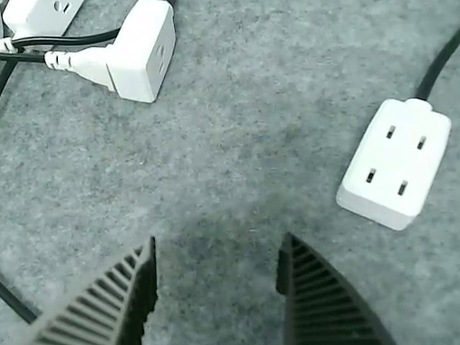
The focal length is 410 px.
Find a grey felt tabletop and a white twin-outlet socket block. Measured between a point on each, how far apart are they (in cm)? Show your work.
Grey felt tabletop: at (254, 96), depth ≈ 20.9 cm
White twin-outlet socket block: at (395, 164), depth ≈ 15.9 cm
Offset across the image ≈ 6.0 cm
Depth offset = 20.9 − 15.9 = 5.0 cm
Distance = √(offset across the image² + depth offset²) = √(6.0² + 5.0²) = 7.8 cm
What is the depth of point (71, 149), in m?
0.214
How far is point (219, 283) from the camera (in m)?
0.171
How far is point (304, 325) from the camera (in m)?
0.093
